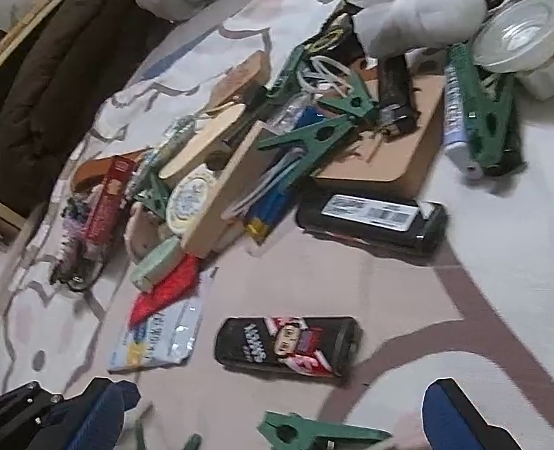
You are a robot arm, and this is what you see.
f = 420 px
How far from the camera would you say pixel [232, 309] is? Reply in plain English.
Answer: 22.4 centimeters from the camera.
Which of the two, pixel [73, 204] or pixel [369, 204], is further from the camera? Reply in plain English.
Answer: I'd go with pixel [73, 204].
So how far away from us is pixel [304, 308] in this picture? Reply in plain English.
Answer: Roughly 18.8 centimeters from the viewpoint.
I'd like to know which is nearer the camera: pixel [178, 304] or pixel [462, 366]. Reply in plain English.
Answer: That's pixel [462, 366].
